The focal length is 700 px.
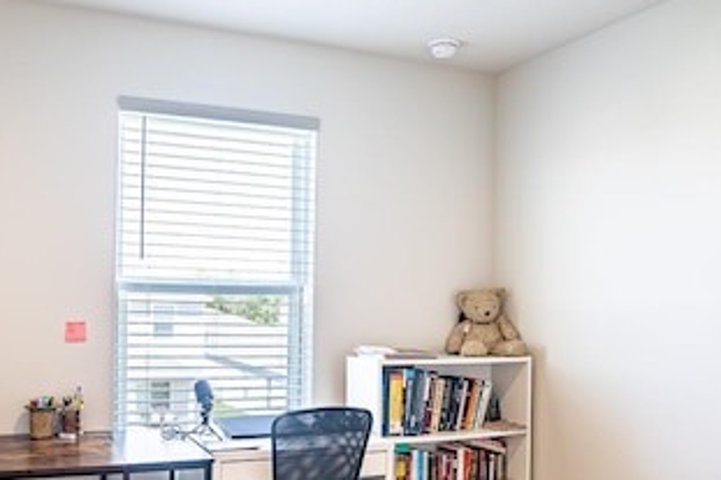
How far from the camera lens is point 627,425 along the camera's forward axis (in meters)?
3.16

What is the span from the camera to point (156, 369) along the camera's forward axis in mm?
3154

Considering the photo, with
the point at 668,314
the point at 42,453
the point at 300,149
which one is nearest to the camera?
the point at 42,453

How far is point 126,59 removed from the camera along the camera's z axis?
10.5 ft

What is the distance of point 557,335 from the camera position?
11.8 feet

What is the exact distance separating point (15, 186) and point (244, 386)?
1397 millimetres

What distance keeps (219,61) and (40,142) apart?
92cm

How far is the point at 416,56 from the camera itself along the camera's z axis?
12.6 feet

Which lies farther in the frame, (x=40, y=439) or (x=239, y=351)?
(x=239, y=351)

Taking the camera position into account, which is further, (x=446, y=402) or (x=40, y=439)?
(x=446, y=402)

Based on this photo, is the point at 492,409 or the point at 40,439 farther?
the point at 492,409

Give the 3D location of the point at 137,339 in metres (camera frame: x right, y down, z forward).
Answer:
(-1.04, 0.46, 3.13)

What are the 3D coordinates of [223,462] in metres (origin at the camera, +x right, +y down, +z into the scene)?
(-0.55, 0.89, 2.67)

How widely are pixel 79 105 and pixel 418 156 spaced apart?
5.75 feet

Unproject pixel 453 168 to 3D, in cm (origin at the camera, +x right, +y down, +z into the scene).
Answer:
(49, -38, 398)

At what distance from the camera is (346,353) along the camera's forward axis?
141 inches

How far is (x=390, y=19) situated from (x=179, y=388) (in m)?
1.96

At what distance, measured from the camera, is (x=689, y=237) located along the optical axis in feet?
9.82

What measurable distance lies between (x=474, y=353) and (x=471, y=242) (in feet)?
2.17

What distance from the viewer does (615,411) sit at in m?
3.23

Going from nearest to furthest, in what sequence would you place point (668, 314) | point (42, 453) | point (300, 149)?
point (42, 453) < point (668, 314) < point (300, 149)

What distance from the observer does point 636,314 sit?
10.5 ft

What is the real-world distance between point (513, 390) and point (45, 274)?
7.90 ft
